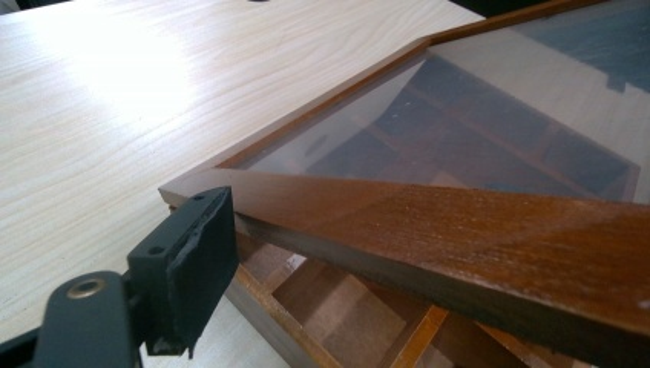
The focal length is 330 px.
Which is closer to where the photo was taken from, point (151, 28) or point (34, 296)?
A) point (34, 296)
B) point (151, 28)
Answer:
A)
Which is closer to where the photo was taken from, point (169, 313) or point (121, 37)?
A) point (169, 313)
B) point (121, 37)
Answer:
A)
Which is closer to where the photo was taken from, point (160, 123) or point (167, 255)?
A) point (167, 255)
B) point (160, 123)
Answer:
A)
